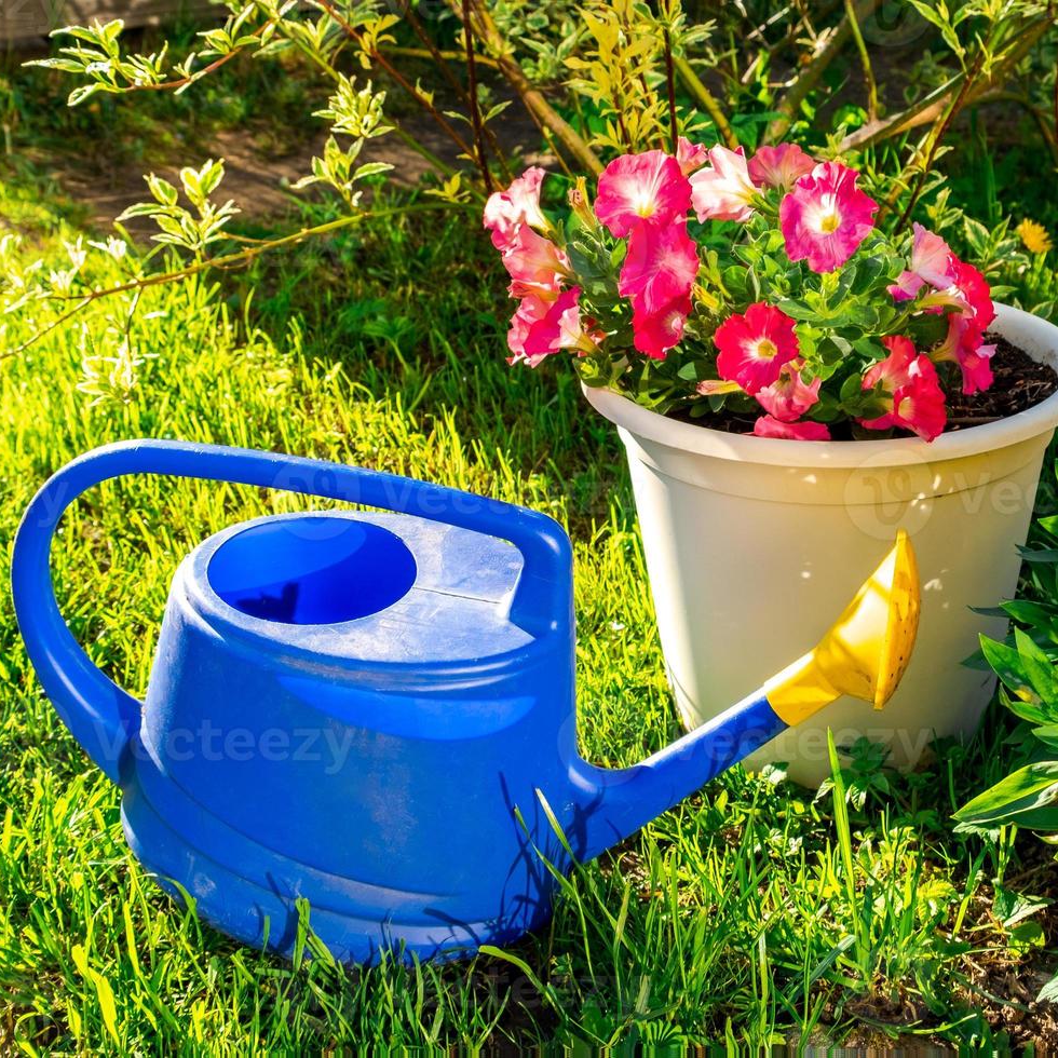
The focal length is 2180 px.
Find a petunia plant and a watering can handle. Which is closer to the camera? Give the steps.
Petunia plant: at (743, 293), depth ≈ 129.0 cm
Watering can handle: at (263, 470), depth ≈ 111.7 cm
Compare the depths: 111.7 < 129.0
Closer: watering can handle
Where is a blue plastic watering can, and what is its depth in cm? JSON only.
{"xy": [387, 708], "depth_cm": 114.2}
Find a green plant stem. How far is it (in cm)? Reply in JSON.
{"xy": [206, 267], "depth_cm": 156.9}
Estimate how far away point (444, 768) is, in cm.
116.1
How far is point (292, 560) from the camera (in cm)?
122.3
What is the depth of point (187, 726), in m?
1.178
